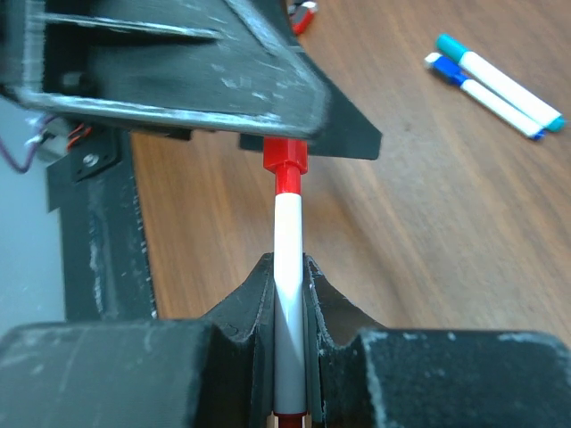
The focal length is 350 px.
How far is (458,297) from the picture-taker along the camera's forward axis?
0.828 feet

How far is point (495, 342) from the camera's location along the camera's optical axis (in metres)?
0.033

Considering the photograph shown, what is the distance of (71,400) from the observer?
0.099ft

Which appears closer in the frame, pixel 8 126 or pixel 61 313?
pixel 61 313

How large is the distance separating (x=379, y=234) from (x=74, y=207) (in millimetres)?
352

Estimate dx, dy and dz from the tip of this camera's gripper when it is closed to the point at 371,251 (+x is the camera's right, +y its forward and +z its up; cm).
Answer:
(6.5, 13.4, -0.7)

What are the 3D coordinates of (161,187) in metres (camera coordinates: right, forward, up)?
(-0.141, 0.379, 0.034)

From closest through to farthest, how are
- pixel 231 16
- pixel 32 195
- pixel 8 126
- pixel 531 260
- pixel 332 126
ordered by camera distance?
pixel 231 16 < pixel 332 126 < pixel 531 260 < pixel 32 195 < pixel 8 126

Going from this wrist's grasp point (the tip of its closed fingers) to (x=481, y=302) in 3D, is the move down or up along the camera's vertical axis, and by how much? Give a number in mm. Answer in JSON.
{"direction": "down", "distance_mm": 41}

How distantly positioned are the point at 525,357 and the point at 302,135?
6.6 centimetres

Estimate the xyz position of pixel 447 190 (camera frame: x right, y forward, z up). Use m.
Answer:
(0.121, 0.274, 0.023)

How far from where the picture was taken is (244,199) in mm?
338

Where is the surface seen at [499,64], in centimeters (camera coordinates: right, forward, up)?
(17.0, 28.5, 12.7)

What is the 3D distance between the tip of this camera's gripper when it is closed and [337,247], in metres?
0.149

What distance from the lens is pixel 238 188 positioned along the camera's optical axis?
34.3 cm

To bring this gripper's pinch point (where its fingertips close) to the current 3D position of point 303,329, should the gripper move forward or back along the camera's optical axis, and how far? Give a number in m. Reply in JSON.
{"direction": "back", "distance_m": 0.046}

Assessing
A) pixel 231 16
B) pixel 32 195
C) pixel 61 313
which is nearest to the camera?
pixel 231 16

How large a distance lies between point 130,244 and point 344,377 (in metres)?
0.364

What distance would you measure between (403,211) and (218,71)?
0.224 metres

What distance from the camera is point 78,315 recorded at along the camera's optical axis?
14.40 inches

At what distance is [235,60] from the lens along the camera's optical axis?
0.284 feet

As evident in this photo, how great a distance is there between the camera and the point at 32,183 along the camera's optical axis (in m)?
0.450

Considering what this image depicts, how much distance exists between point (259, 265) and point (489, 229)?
204mm

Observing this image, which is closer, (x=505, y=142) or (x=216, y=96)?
(x=216, y=96)

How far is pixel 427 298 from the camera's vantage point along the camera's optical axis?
25.9 centimetres

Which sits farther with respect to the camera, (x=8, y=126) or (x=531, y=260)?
(x=8, y=126)

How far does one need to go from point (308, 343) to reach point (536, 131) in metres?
0.253
